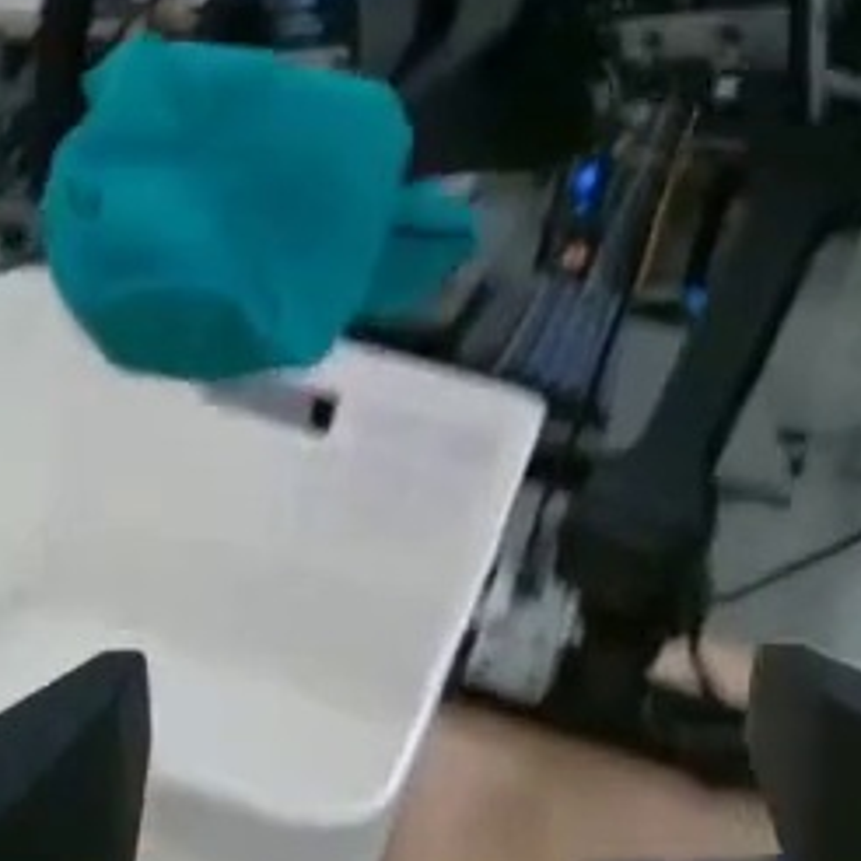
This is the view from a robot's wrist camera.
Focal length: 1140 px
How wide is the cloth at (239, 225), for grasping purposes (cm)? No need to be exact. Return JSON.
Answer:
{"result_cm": 7}
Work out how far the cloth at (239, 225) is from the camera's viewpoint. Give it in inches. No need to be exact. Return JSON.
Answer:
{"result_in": 9}
